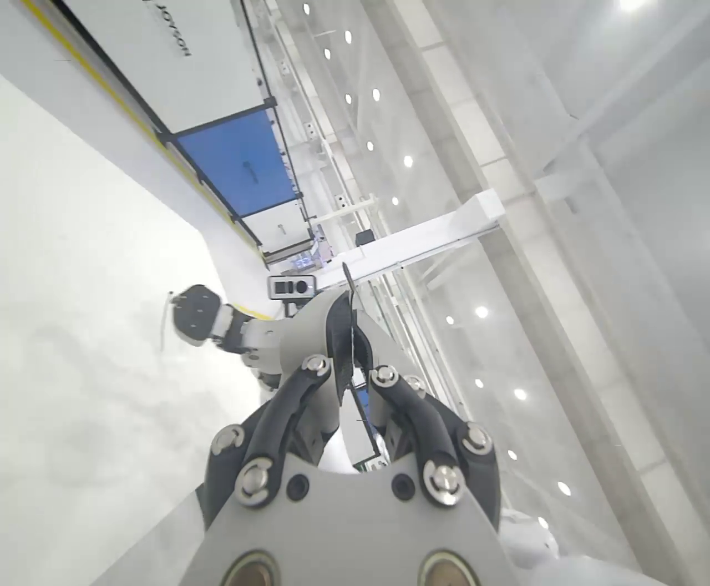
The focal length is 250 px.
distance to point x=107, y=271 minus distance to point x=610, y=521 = -2.51 m
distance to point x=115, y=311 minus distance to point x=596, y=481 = -2.53 m
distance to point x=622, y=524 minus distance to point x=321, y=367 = 2.68 m
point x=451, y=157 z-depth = 3.22 m
